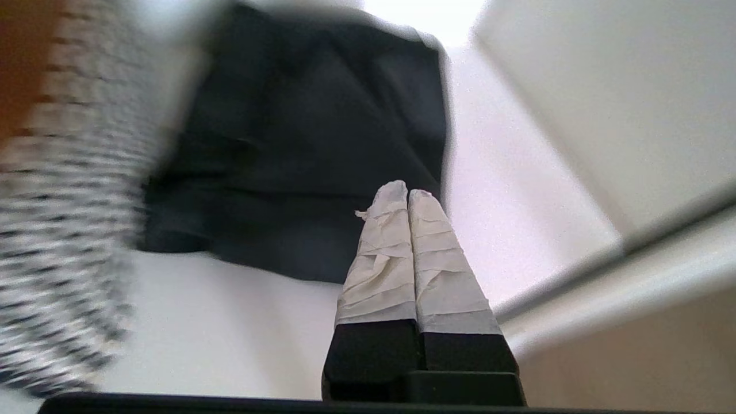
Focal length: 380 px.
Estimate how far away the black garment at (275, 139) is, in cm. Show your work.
Actual size ≈ 28.1 cm
Endpoints: (186, 123), (440, 170)
Apparent size = sqrt((440 - 186)^2 + (170 - 123)^2) = 258 px
Distance from the camera = focal length * actual size / apparent size = 380 * 28.1 / 258 = 41.4 cm
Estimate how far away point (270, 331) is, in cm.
36.5
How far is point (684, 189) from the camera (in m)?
0.521
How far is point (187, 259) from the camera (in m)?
0.376
